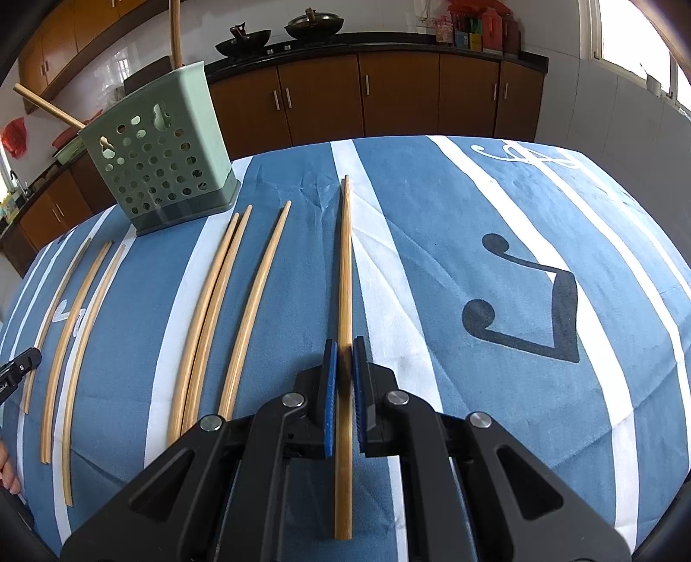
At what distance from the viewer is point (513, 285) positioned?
0.148 m

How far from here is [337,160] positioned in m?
0.276

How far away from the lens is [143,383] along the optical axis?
0.123 meters

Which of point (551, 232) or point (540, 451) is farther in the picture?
point (551, 232)

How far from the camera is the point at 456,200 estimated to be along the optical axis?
211 mm

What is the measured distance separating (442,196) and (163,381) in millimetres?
254

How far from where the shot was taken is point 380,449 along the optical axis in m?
0.066

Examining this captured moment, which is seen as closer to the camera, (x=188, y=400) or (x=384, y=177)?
(x=188, y=400)

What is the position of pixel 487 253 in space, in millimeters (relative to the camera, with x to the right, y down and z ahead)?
(99, -19, 167)

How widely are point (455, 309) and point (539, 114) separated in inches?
73.73

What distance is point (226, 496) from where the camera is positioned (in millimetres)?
52

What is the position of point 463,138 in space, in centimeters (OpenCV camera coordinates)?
(16.7, -20.2, 31.2)

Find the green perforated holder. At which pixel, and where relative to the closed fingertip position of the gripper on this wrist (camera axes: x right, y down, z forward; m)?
(161, 169), offset (-0.167, -0.137, 0.055)

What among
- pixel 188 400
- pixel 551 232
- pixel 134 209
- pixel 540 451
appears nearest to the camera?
pixel 540 451

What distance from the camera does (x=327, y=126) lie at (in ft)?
3.915

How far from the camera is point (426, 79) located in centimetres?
101.7

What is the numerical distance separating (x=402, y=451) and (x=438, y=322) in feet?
0.281

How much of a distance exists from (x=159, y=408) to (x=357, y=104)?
1389mm
